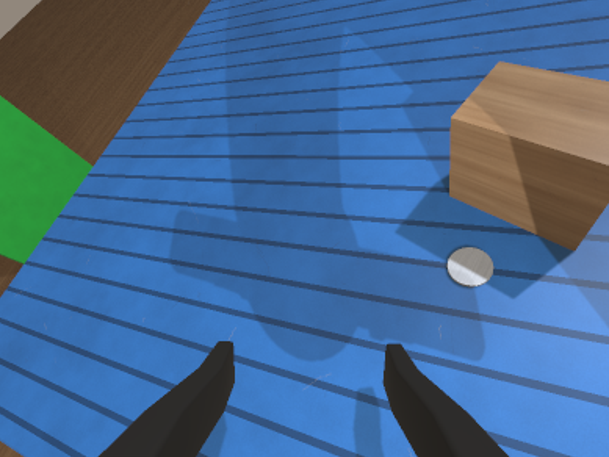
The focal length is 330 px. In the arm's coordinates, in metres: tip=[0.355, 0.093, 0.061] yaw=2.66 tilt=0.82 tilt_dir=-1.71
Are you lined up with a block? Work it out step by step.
Block: at (550, 147)
Where the gripper would land, going straight down: (335, 377)
Error right in the picture ~ 0.106 m
Error up in the picture ~ 0.072 m
Picture right, in the arm's axes = (cos(yaw), sin(yaw)) = (cos(2.66), sin(2.66)) = (-0.886, 0.463)
Picture up, in the arm's axes = (-sin(yaw), cos(yaw)) = (-0.463, -0.886)
Move = error right * picture right + error up * picture up = 0.106 * (-0.886, 0.463) + 0.072 * (-0.463, -0.886) = (-0.127, -0.015) m
Target = tip + move = (0.355, 0.093) + (-0.127, -0.015) = (0.228, 0.078) m
Distance to move = sqrt((-0.127)**2 + (-0.015)**2) = 0.128 m
Lined up (within 0.02 m)? 0.128 >= 0.02, so no
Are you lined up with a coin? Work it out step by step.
Coin: at (470, 266)
Where the gripper would land, going straight down: (335, 377)
Error right in the picture ~ 0.076 m
Error up in the picture ~ 0.052 m
Picture right, in the arm's axes = (cos(yaw), sin(yaw)) = (cos(2.66), sin(2.66)) = (-0.886, 0.463)
Picture up, in the arm's axes = (-sin(yaw), cos(yaw)) = (-0.463, -0.886)
Move = error right * picture right + error up * picture up = 0.076 * (-0.886, 0.463) + 0.052 * (-0.463, -0.886) = (-0.091, -0.011) m
Target = tip + move = (0.355, 0.093) + (-0.091, -0.011) = (0.264, 0.082) m
Distance to move = sqrt((-0.091)**2 + (-0.011)**2) = 0.092 m
Lined up (within 0.02 m)? 0.092 >= 0.02, so no
